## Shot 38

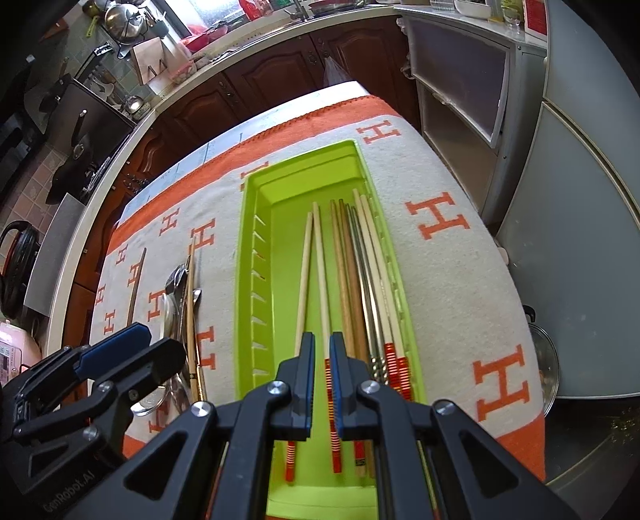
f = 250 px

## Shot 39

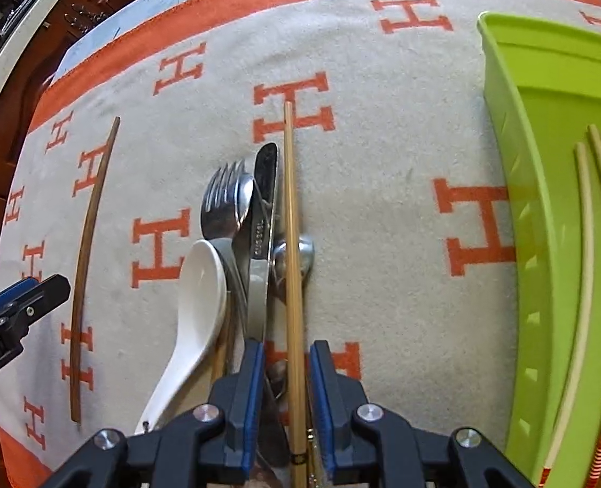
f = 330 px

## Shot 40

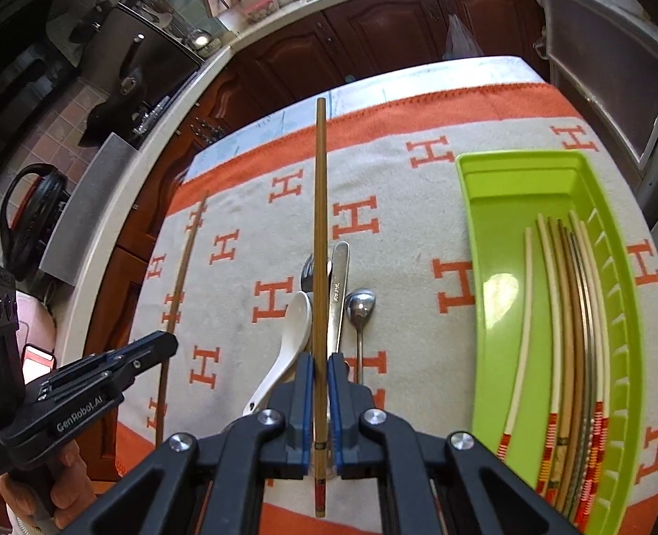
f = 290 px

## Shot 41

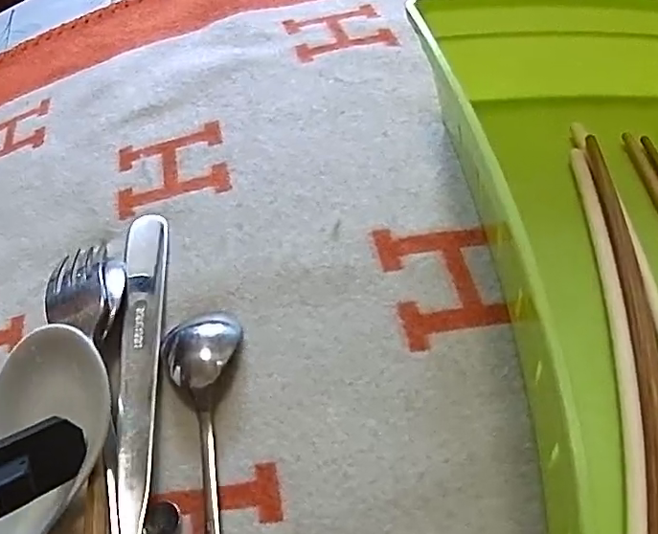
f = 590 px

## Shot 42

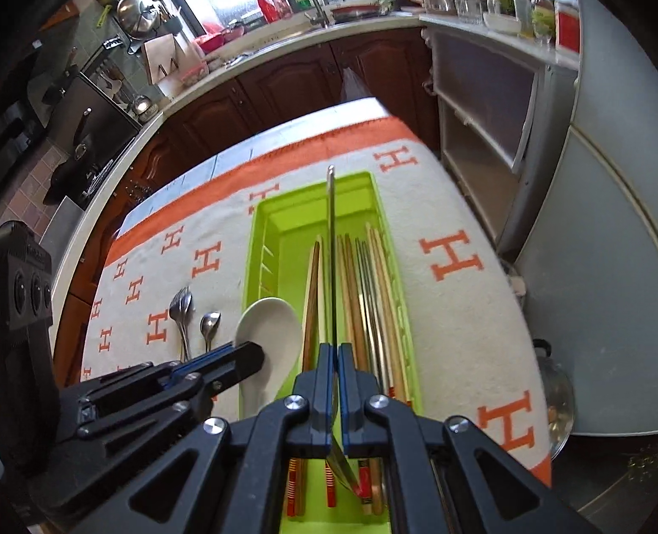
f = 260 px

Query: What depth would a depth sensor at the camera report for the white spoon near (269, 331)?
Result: 14.9 centimeters.
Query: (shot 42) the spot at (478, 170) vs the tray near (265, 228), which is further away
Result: The spot at (478, 170).
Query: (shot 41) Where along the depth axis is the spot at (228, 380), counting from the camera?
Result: 16.8 centimeters.
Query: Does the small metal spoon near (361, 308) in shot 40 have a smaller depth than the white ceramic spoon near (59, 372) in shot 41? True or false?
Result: False.
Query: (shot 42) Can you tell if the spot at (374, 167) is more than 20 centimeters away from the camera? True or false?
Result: True.
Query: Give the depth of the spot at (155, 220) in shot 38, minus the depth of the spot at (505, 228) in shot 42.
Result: -28.6 centimeters.
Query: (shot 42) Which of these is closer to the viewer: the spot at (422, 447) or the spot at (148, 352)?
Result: The spot at (422, 447).
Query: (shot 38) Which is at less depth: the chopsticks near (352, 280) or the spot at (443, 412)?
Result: The spot at (443, 412).
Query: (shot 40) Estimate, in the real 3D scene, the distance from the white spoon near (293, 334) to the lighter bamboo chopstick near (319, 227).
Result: 12.5 centimeters.
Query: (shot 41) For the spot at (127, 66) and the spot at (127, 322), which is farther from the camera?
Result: The spot at (127, 66).
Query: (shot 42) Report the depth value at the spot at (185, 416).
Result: 6.8 centimeters.
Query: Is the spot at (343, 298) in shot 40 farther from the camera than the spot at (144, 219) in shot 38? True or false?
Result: False.
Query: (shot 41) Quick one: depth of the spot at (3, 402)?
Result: 15.8 centimeters.
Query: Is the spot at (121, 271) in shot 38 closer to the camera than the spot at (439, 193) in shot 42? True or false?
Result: False.
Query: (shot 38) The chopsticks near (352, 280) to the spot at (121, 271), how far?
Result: 44.4 centimeters.
